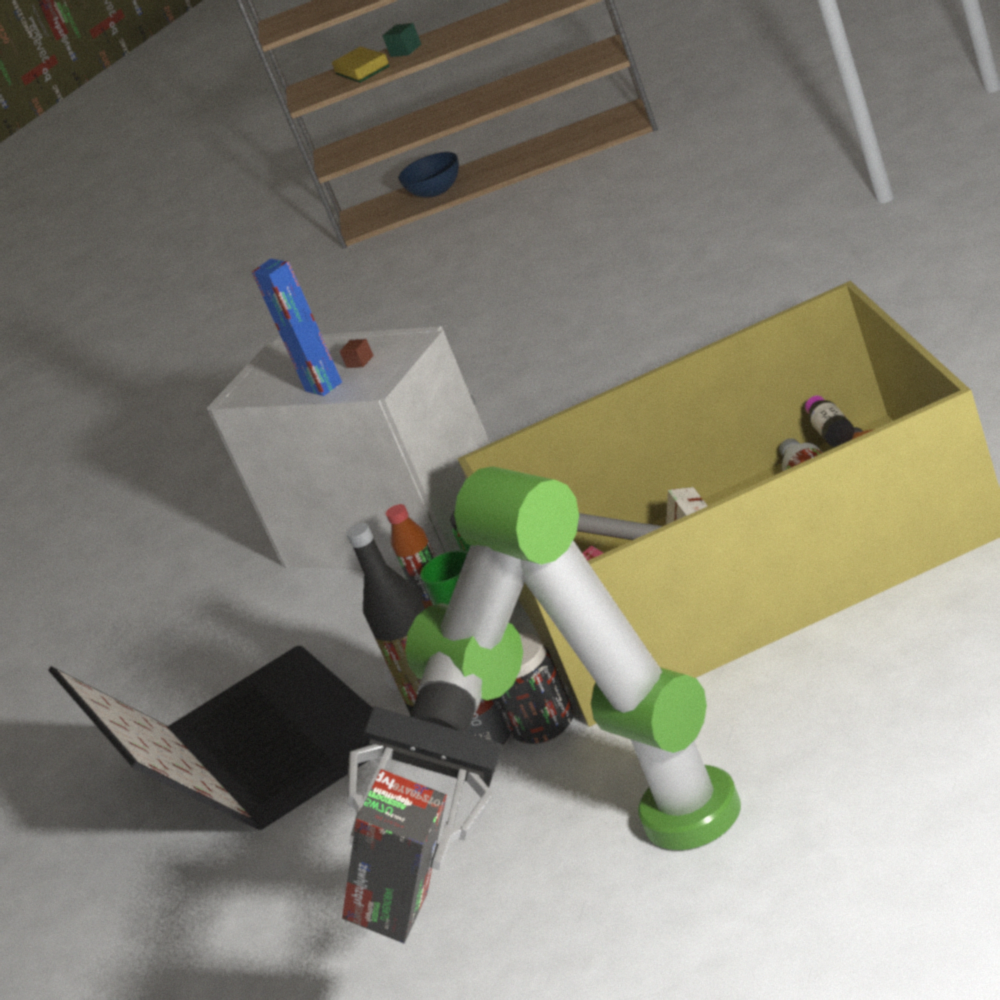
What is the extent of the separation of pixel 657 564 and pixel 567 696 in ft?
0.73

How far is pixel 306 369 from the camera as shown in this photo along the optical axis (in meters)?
3.39

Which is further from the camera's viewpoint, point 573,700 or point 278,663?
point 278,663

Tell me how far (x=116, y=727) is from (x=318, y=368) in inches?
24.00

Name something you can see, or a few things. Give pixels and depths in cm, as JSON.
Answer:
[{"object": "bottle", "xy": [829, 421], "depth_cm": 324.2}]

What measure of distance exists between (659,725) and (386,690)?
683 millimetres

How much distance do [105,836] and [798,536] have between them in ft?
3.33

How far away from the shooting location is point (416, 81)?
17.240 ft

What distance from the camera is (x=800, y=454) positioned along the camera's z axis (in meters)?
3.27

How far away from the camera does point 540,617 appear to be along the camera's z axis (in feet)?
9.86

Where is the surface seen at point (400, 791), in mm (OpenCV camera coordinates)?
(-101, 296, 2415)

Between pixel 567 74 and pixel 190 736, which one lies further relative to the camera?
pixel 567 74

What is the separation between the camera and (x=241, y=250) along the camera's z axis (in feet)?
15.69

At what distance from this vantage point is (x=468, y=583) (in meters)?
2.57

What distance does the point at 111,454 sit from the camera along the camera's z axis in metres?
4.20

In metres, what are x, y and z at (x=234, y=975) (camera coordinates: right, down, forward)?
(-0.319, 0.571, 2.855)

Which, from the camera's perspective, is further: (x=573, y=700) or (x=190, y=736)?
(x=190, y=736)

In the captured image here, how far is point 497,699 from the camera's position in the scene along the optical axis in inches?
118.81
